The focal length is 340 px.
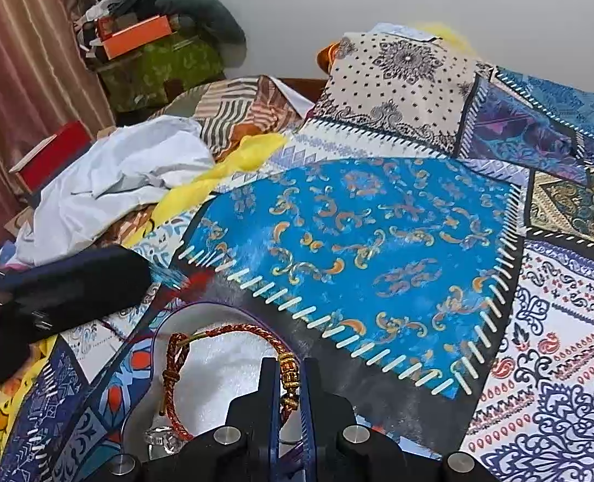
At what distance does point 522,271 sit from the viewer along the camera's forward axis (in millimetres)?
187

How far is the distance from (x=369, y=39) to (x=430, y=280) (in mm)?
451

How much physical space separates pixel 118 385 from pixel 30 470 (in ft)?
0.387

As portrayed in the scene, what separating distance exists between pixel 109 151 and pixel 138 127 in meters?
0.125

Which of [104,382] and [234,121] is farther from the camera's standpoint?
[234,121]

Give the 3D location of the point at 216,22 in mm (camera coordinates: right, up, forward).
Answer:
(-340, 991, 1251)

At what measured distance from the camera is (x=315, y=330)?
18.5 cm

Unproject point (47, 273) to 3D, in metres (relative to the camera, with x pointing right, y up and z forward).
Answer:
(-0.075, -0.007, 0.082)

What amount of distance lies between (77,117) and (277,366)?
68.45 inches

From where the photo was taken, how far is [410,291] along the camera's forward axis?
197 mm

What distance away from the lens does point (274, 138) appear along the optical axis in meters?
0.483

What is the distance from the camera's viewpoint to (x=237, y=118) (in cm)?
84.8

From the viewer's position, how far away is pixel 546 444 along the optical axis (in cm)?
10.7

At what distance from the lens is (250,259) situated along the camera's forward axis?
8.45 inches

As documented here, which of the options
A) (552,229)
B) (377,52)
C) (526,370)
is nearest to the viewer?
(526,370)

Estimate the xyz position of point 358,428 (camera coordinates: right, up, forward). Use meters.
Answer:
(0.016, -0.047, 0.075)

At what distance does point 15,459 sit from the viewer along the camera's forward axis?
15.6 cm

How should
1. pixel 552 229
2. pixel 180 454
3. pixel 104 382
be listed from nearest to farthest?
pixel 180 454
pixel 104 382
pixel 552 229

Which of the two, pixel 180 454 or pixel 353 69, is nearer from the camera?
pixel 180 454

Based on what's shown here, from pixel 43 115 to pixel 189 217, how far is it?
5.216 ft

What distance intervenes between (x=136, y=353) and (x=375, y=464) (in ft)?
0.576

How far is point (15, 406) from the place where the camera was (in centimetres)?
21.6

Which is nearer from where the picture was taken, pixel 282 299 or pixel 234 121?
pixel 282 299
